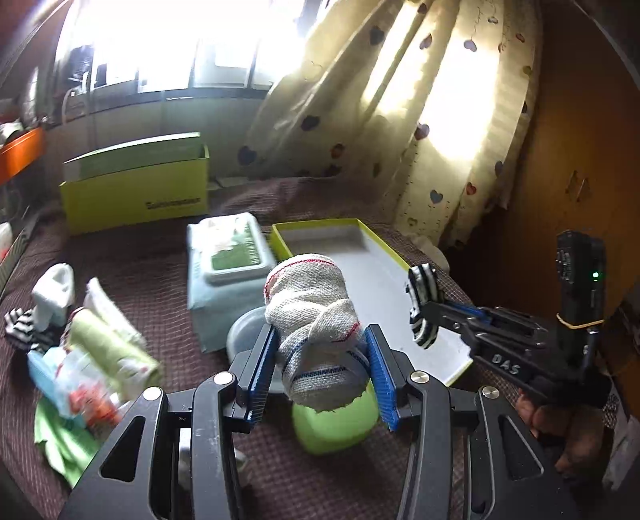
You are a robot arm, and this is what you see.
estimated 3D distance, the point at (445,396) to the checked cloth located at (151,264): 33.4 cm
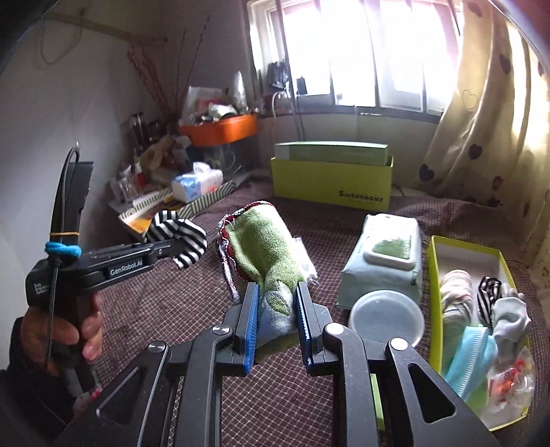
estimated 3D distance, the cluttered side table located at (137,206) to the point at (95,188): 53.3 cm
